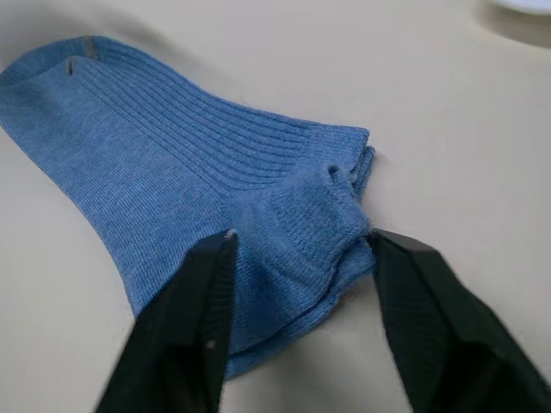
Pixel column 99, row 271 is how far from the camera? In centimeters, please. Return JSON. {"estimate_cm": 12.5}
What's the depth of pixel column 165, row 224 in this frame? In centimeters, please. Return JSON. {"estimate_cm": 12.1}
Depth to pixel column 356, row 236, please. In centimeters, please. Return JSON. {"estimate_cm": 9.1}
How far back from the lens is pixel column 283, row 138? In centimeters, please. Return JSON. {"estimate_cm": 13.1}
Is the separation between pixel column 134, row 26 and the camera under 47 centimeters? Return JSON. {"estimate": true}
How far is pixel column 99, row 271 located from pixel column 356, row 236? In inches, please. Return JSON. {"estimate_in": 3.8}
